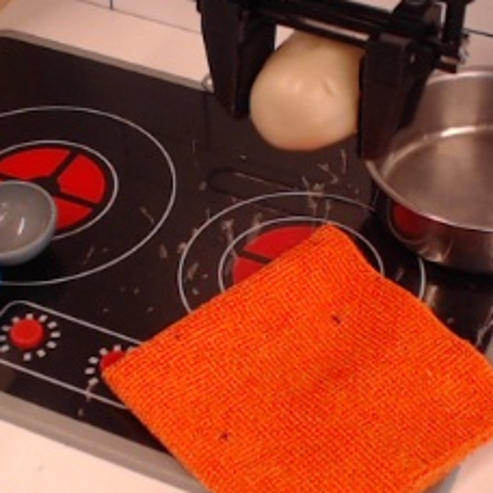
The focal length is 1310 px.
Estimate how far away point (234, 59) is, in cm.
44.4
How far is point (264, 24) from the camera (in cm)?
45.7
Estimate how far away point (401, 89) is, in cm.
41.7
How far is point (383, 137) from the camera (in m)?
0.434
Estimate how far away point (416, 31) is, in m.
0.410
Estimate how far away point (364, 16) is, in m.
0.424
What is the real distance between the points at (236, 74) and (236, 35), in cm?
1.6
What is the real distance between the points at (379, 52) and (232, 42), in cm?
5.4
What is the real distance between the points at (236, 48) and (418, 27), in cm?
6.6
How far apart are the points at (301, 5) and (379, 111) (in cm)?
4.3
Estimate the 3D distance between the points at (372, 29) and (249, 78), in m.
0.058
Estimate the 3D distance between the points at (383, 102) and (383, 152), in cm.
2.2
